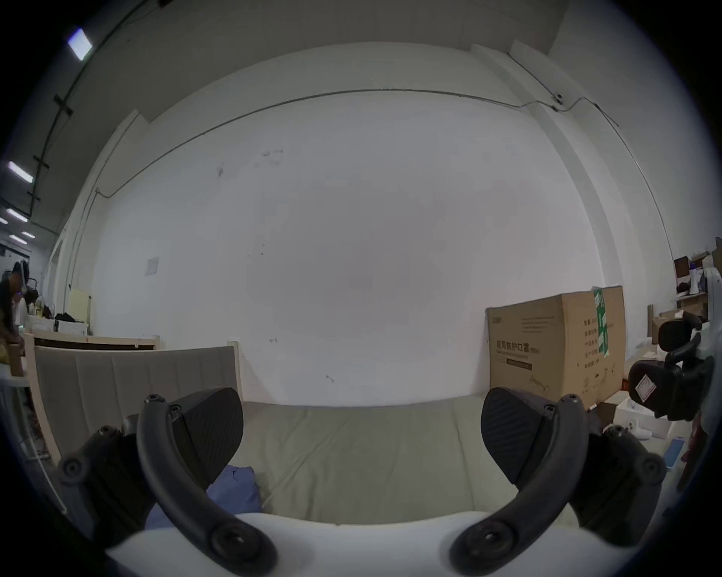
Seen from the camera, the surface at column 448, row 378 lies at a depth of 1063 mm.
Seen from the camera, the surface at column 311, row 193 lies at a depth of 1316 mm.
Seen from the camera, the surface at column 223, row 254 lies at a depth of 1287 mm.
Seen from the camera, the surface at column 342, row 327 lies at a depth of 1155 mm.
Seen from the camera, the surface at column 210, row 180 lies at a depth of 1440 mm.
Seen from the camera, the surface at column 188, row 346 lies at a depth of 1185 mm.
